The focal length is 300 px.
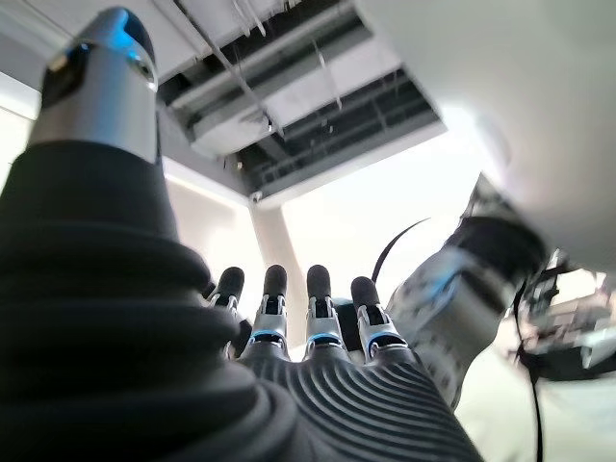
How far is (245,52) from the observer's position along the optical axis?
315.8 cm

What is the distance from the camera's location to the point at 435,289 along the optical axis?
0.213 metres

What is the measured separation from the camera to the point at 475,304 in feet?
0.681

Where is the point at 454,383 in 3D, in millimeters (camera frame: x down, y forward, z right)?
(104, 183, 101)

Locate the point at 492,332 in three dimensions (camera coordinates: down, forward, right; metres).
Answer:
(0.082, 0.205, 0.138)

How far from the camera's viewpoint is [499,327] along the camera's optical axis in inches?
8.79

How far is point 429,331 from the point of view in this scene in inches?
7.59

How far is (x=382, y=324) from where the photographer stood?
0.120m

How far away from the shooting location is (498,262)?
23.7 cm

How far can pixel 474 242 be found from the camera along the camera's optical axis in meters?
0.246

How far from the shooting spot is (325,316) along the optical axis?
0.407 ft
